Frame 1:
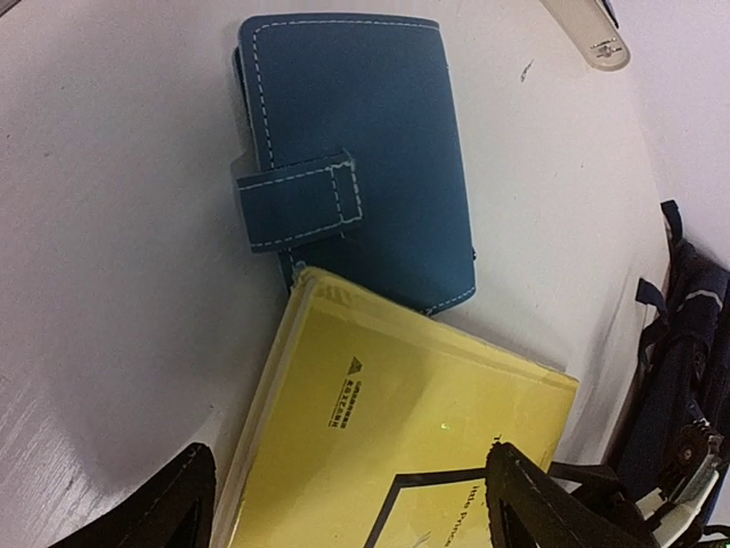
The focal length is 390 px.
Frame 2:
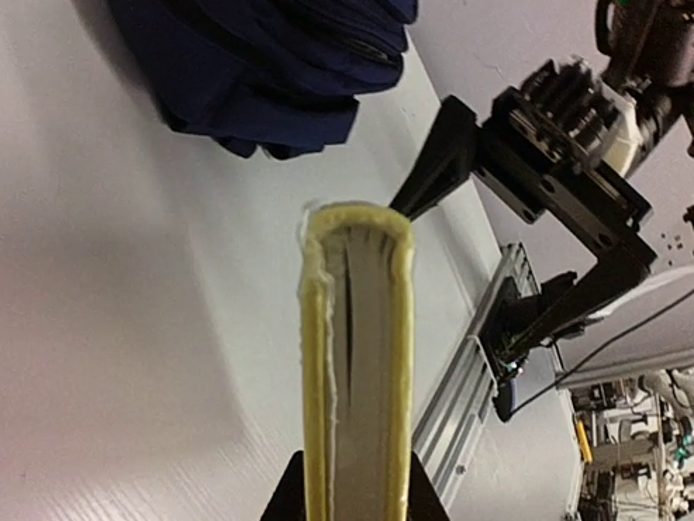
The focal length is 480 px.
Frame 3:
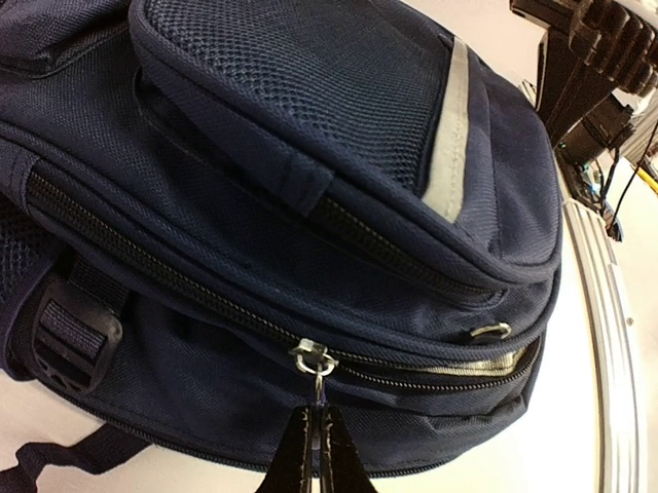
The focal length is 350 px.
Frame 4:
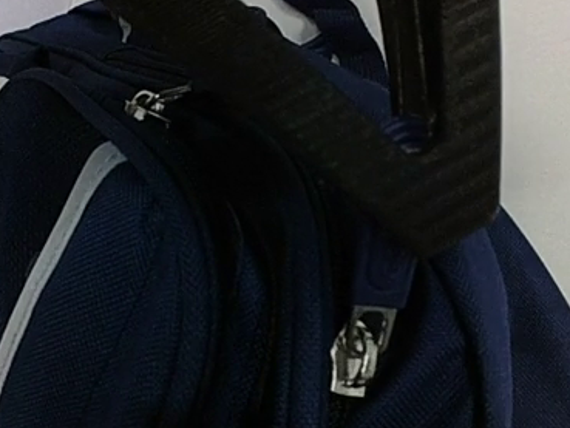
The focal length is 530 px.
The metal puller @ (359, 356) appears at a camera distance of 10 centimetres.
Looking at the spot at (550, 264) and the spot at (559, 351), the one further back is the spot at (550, 264).
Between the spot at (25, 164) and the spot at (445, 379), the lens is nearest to the spot at (445, 379).
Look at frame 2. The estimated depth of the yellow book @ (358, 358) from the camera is 6 centimetres.
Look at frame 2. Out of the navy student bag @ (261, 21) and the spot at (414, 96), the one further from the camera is the spot at (414, 96).
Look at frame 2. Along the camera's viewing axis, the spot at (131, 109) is 29 centimetres out.
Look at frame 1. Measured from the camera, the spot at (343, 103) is 11 centimetres away.
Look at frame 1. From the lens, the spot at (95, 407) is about 9 centimetres away.
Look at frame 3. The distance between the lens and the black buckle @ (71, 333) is 10 centimetres.
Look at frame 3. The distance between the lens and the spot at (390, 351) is 9 centimetres.
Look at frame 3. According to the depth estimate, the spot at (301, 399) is 11 centimetres from the camera.
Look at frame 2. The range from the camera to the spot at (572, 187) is 22 centimetres.
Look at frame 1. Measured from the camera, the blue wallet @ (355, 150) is 11 centimetres away.
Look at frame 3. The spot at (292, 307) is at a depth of 8 centimetres.
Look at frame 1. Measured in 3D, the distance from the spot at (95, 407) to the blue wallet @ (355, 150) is 11 centimetres.
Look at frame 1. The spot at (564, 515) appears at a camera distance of 6 centimetres.
